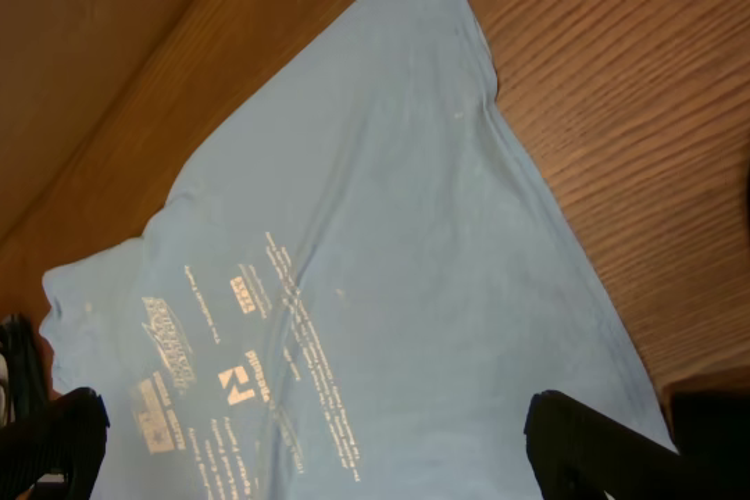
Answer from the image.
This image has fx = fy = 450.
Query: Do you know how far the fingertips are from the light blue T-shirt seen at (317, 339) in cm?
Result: 35.9 centimetres.
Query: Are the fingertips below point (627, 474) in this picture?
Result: No.
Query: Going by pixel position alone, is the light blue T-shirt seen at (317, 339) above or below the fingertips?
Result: Above.
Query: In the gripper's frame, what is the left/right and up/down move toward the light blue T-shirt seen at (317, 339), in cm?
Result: Left: 0.1 centimetres; down: 19.8 centimetres.
